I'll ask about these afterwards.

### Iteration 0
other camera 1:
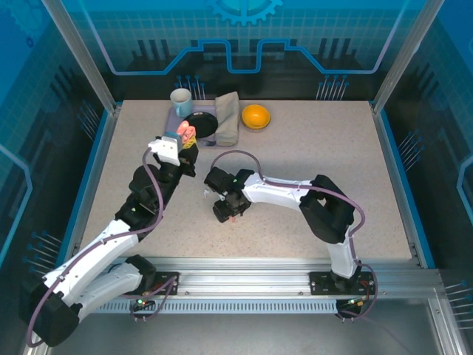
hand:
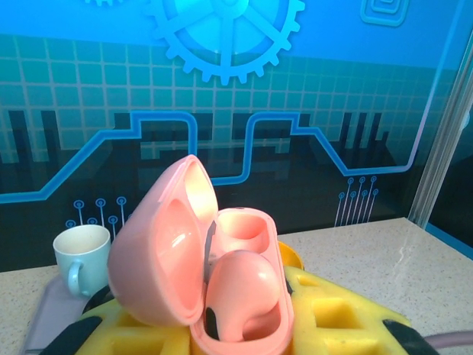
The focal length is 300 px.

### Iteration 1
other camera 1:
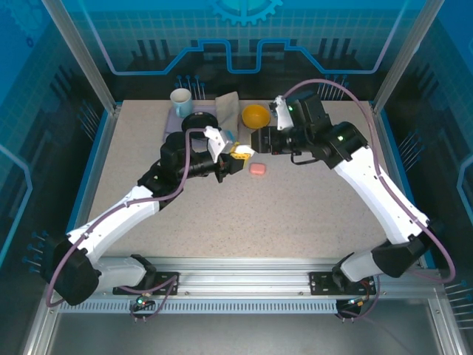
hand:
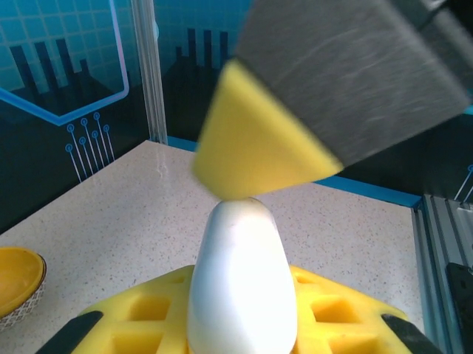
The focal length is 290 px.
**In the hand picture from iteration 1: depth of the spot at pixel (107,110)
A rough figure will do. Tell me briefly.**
Close to 27 inches.

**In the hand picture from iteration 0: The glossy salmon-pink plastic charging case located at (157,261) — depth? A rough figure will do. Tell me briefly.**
Estimated at 2 inches.

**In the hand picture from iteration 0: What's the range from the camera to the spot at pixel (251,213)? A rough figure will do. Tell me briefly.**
It's about 4 inches away.

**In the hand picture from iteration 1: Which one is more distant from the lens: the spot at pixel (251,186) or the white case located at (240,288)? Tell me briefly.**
I think the spot at pixel (251,186).

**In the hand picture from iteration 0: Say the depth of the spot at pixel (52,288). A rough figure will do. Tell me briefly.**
20 inches from the camera.

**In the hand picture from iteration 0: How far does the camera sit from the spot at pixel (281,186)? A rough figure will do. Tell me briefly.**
27 inches, roughly.

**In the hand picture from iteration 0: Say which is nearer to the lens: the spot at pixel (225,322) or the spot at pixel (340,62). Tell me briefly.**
Should be the spot at pixel (225,322).

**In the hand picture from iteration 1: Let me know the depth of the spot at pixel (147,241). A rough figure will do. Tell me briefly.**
The depth is 20 inches.

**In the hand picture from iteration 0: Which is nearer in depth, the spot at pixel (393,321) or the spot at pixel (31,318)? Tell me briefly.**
The spot at pixel (393,321) is closer to the camera.

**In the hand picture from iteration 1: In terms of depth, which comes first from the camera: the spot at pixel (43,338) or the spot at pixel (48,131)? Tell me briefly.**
I'd say the spot at pixel (43,338).

